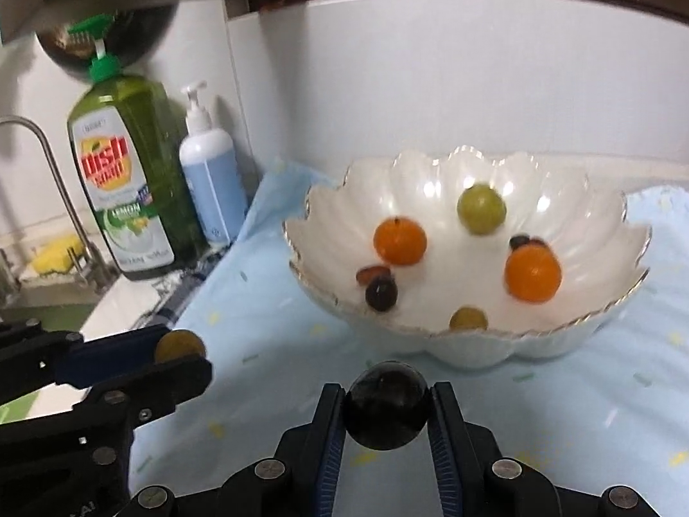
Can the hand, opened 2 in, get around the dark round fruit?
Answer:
Yes.
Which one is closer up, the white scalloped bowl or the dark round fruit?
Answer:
dark round fruit
